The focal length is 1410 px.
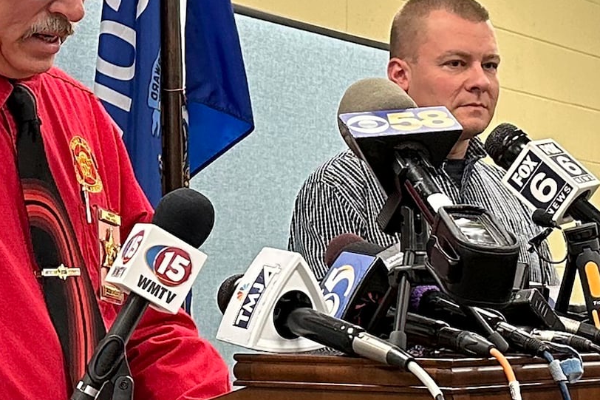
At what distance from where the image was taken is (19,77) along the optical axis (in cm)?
156

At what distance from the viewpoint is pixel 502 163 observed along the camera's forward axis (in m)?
1.88

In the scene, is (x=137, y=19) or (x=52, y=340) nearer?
(x=52, y=340)

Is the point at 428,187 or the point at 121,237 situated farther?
the point at 121,237

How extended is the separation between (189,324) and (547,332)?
63cm

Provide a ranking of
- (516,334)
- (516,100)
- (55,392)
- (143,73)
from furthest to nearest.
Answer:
(516,100), (143,73), (55,392), (516,334)

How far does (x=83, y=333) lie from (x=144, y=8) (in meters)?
1.17

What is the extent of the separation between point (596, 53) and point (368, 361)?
4536 mm

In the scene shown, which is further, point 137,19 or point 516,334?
point 137,19

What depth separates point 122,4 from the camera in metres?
2.58

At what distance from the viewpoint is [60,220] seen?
1.53 metres

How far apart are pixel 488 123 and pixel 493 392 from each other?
1592 mm

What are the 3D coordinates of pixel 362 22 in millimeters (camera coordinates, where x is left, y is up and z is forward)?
(-181, 516, 4115)

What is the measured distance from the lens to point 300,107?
3540 millimetres

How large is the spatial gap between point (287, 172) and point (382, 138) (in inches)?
94.0

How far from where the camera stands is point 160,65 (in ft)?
8.30

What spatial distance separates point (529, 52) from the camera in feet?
16.1

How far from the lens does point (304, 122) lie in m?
3.55

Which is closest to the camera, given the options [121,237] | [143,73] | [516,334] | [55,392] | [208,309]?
[516,334]

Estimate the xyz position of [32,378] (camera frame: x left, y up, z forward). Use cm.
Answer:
(27, -18, 142)

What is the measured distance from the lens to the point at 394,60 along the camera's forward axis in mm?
2642

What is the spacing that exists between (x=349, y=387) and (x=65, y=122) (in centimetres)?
81

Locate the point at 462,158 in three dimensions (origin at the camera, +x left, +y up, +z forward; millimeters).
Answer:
(-279, 71, 2443)
